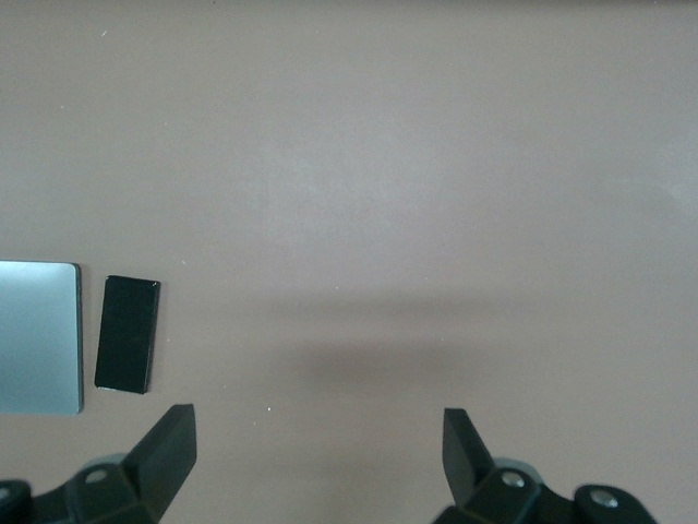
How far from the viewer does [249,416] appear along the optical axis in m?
0.589

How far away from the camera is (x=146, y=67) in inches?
21.85

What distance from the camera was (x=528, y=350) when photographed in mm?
579

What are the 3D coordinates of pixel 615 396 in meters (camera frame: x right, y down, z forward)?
(0.368, 0.185, 0.583)

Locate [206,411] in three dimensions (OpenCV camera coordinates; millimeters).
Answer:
(-204, 207, 590)

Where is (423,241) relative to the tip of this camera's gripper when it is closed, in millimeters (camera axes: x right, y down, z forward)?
(108, -89, 406)

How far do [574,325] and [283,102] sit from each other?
1.630ft

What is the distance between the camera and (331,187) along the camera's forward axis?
56.5 centimetres

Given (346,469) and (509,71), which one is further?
(346,469)

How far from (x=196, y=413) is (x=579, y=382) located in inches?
21.11

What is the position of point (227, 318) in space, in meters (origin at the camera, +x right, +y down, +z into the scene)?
(-0.171, 0.075, 0.580)

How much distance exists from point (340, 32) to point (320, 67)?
52 millimetres

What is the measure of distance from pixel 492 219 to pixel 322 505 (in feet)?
1.531

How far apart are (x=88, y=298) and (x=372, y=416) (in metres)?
0.426

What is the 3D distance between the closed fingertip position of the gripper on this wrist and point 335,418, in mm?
453

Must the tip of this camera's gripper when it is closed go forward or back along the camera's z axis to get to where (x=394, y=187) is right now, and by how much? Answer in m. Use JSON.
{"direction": "forward", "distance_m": 0.400}

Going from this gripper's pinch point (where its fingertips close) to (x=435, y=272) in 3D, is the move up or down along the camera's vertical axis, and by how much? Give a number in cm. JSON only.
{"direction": "up", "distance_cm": 4.8}

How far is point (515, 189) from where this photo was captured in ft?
1.847

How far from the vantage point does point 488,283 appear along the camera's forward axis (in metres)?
0.573

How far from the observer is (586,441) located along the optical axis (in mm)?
587

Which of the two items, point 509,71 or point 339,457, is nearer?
point 509,71

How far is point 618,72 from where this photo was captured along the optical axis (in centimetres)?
55.0

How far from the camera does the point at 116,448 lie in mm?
595

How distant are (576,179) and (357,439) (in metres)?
0.464
